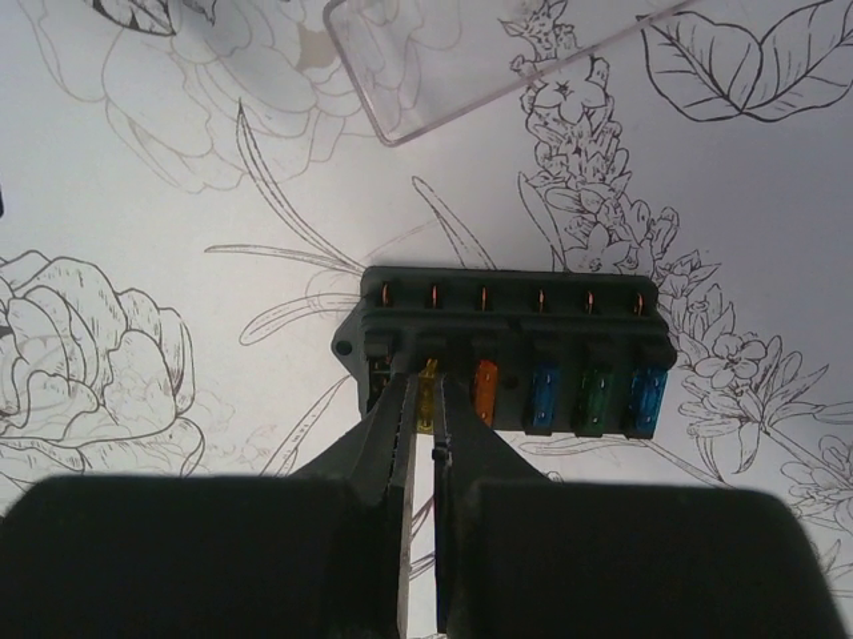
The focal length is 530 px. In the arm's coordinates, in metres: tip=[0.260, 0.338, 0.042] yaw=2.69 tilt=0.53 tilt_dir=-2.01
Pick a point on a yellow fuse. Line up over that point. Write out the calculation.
Yellow fuse: at (427, 384)
Spot straight below the gripper: (415, 340)
Error right in the picture ~ 0.005 m
Error up in the picture ~ 0.007 m (measured in the arm's xy plane; from this camera angle, the point appears below the landing spot)
Picture right, in the arm's axes = (cos(yaw), sin(yaw)) = (cos(2.69), sin(2.69)) = (-0.900, 0.436)
Picture up, in the arm's axes = (-sin(yaw), cos(yaw)) = (-0.436, -0.900)
Move = error right * picture right + error up * picture up = 0.005 * (-0.900, 0.436) + 0.007 * (-0.436, -0.900) = (-0.008, -0.004) m
Goal = tip + move = (0.260, 0.338) + (-0.008, -0.004) = (0.252, 0.334) m
Length of the move = sqrt((-0.008)**2 + (-0.004)**2) = 0.009 m
Already lined up (within 0.02 m)? 0.009 < 0.02, so yes
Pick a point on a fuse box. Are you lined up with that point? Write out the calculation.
Fuse box: at (513, 325)
Spot straight below the gripper: (415, 340)
Error right in the picture ~ 0.030 m
Error up in the picture ~ 0.014 m
Picture right, in the arm's axes = (cos(yaw), sin(yaw)) = (cos(2.69), sin(2.69)) = (-0.900, 0.436)
Picture up, in the arm's axes = (-sin(yaw), cos(yaw)) = (-0.436, -0.900)
Move = error right * picture right + error up * picture up = 0.030 * (-0.900, 0.436) + 0.014 * (-0.436, -0.900) = (-0.033, 0.000) m
Goal = tip + move = (0.260, 0.338) + (-0.033, 0.000) = (0.227, 0.338) m
Length of the move = sqrt((-0.033)**2 + 0.000**2) = 0.033 m
Lined up (within 0.02 m)? 0.033 >= 0.02, so no
